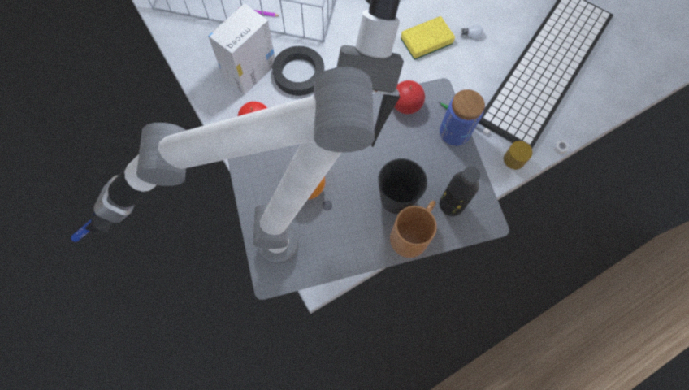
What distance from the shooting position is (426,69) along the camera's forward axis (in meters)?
1.122

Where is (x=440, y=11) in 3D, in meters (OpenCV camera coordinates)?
(0.230, -0.437, 1.180)

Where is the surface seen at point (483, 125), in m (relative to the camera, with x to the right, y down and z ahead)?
(0.300, -0.150, 1.070)

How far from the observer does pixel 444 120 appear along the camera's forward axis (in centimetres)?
100.9

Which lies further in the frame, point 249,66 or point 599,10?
point 599,10

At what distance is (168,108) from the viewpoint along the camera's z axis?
2.066m

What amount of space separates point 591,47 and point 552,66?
0.113 meters

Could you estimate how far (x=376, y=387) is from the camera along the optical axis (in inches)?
66.79

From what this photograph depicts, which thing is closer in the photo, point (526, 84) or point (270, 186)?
point (270, 186)

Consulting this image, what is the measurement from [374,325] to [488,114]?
0.973 meters

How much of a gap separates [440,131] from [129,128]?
57.85 inches

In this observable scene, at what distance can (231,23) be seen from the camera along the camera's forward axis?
3.206 ft

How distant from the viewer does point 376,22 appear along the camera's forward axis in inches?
28.39

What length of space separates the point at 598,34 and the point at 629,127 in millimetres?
1107

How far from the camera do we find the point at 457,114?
0.950 meters

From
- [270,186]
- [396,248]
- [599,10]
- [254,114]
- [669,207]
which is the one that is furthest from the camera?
[669,207]

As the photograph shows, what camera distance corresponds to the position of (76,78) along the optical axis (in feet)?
6.921
